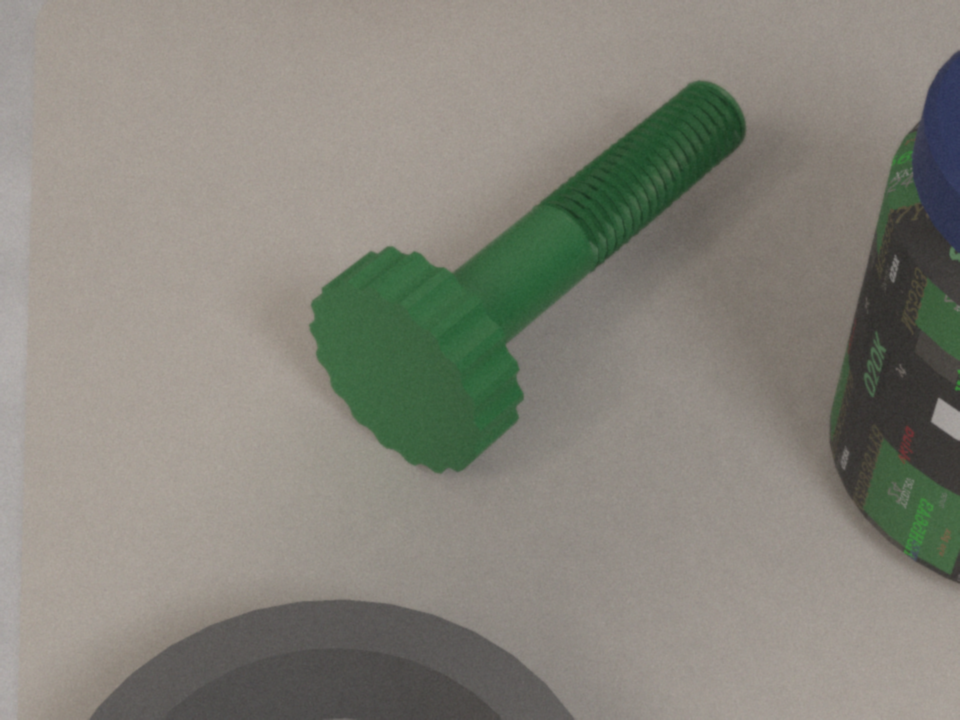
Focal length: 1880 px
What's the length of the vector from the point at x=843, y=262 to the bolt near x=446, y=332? Around 125mm, point to point.
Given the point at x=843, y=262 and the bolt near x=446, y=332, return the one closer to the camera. I'd say the bolt near x=446, y=332.
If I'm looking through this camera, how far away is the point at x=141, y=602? Estimated at 379mm.
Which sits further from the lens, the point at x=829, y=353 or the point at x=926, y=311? I'd go with the point at x=829, y=353.
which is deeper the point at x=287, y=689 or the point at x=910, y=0 The point at x=910, y=0 is further away.
